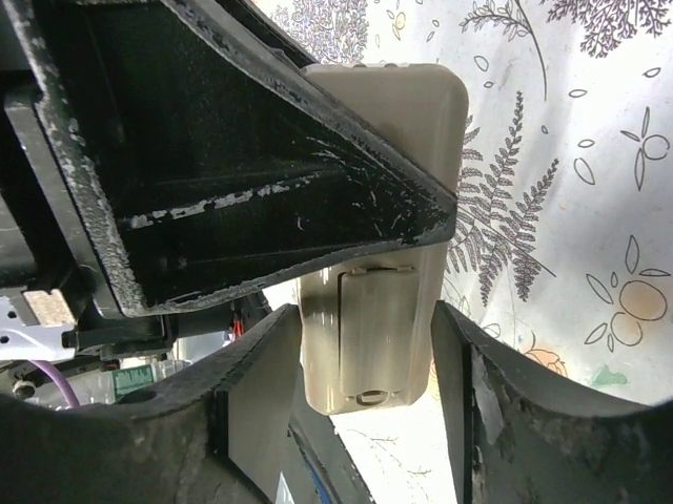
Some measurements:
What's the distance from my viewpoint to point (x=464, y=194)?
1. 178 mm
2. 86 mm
1.
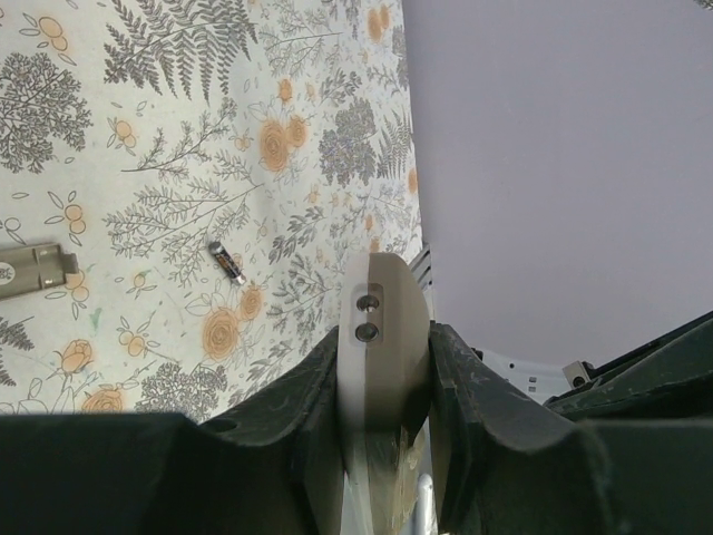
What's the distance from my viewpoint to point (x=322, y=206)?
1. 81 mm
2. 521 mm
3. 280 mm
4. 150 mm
2.
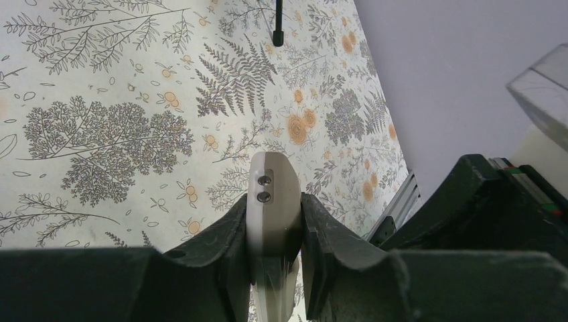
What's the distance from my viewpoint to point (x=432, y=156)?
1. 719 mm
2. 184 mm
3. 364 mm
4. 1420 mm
1.
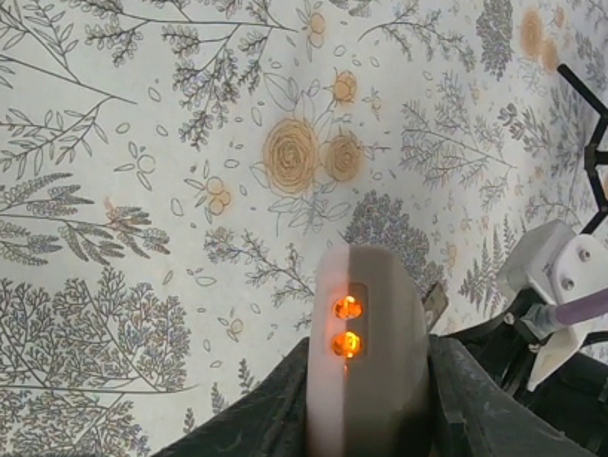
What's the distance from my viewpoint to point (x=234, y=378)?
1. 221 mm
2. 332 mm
2.
